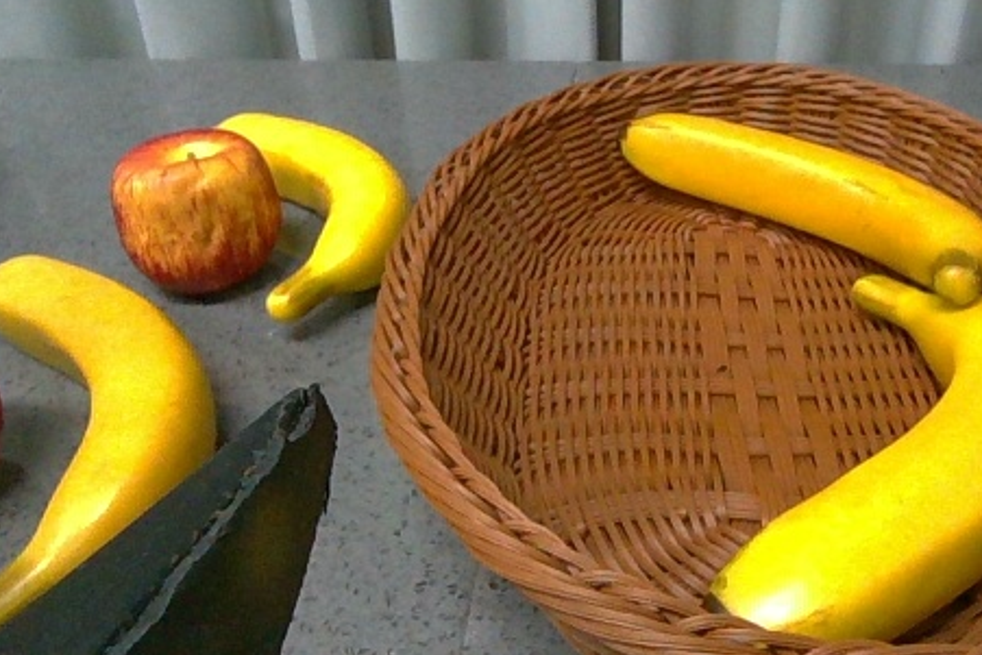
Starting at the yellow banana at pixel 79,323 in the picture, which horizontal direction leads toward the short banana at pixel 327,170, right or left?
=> right
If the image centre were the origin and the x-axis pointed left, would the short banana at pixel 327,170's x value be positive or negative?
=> positive
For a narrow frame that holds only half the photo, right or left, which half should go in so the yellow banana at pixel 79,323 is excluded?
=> right
